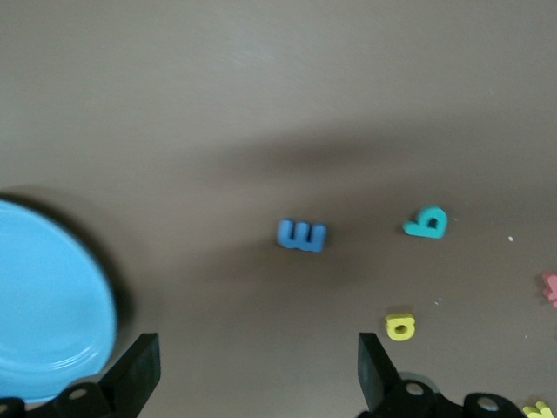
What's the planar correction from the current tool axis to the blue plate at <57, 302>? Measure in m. 0.191 left, 0.030 down
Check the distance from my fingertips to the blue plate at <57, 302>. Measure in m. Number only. 0.234
